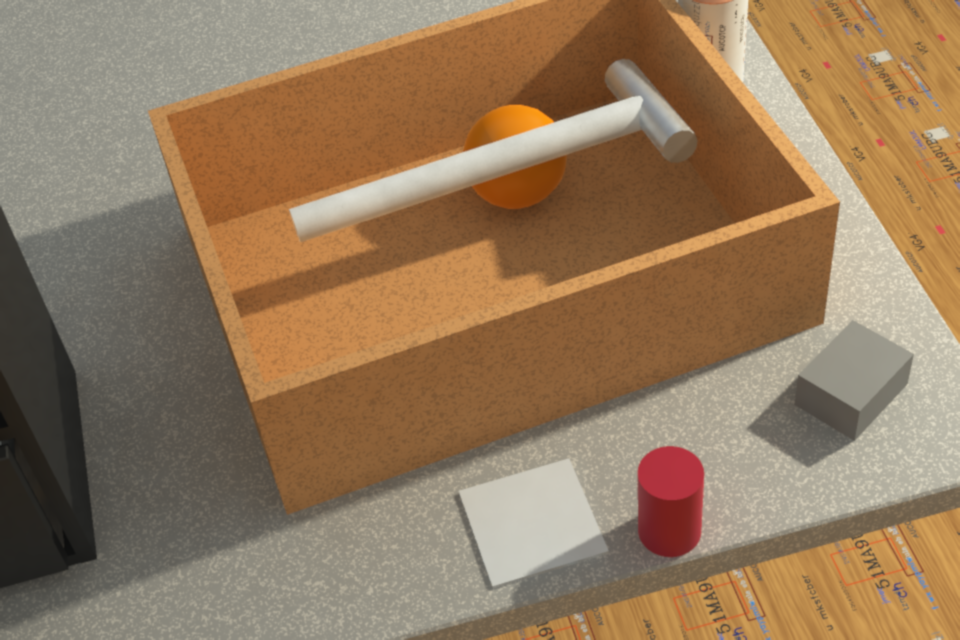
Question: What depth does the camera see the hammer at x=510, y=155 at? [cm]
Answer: 106.4 centimetres.

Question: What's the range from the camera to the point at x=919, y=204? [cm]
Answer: 215.1 centimetres.

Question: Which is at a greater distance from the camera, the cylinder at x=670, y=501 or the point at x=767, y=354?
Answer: The point at x=767, y=354.

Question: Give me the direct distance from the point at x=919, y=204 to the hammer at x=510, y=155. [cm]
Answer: 125.2 centimetres.

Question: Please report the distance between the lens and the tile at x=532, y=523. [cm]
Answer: 95.3 centimetres.

